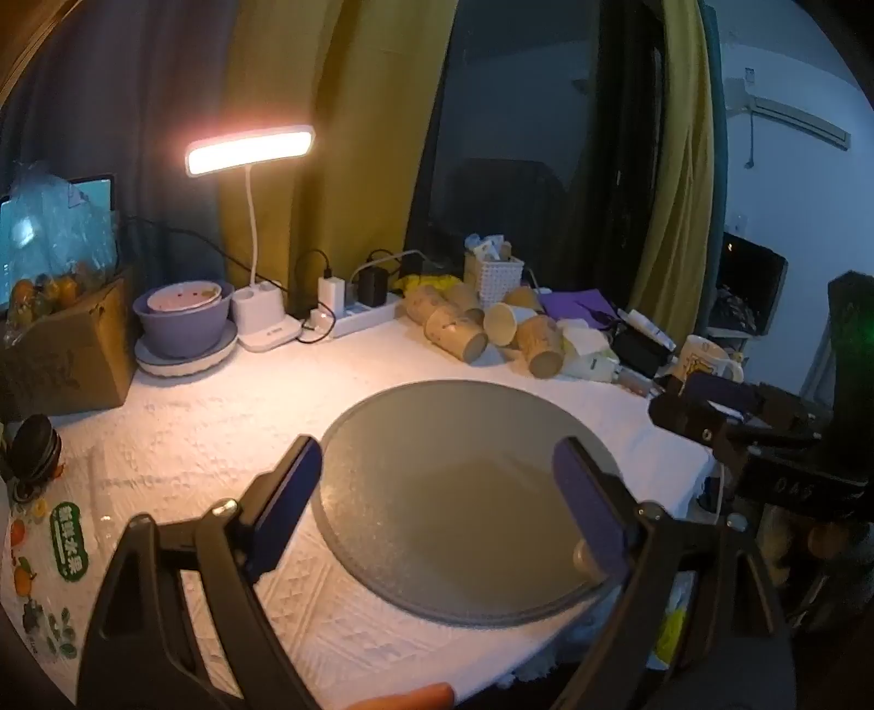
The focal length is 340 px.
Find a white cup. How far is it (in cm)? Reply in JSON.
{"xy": [699, 356], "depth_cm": 44.6}
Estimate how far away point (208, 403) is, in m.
0.324
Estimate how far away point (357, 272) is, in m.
0.558
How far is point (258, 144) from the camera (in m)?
0.276
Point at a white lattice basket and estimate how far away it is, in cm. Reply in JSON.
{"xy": [492, 279], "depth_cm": 64.5}
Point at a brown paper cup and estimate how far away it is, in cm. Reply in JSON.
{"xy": [450, 329], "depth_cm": 47.7}
